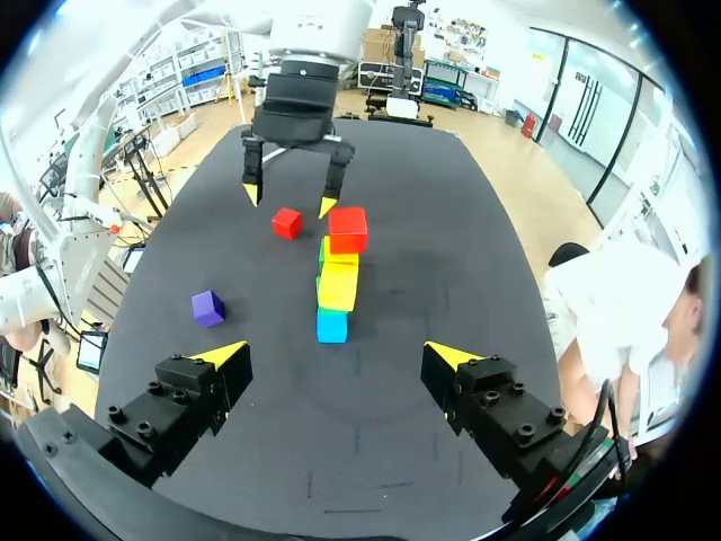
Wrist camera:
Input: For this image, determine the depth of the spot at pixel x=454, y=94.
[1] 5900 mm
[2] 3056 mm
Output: 2
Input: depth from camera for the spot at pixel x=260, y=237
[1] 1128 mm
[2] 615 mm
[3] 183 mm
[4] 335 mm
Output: 4
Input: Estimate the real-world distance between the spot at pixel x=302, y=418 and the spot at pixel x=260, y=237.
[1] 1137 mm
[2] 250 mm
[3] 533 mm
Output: 2
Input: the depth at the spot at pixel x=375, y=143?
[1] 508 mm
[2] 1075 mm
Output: 1
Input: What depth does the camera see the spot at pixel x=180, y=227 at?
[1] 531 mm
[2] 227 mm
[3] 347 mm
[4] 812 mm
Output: 3
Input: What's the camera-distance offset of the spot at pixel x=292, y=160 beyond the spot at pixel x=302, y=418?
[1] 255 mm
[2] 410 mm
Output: 1
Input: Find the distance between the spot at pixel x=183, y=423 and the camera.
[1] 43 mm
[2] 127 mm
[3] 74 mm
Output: 1
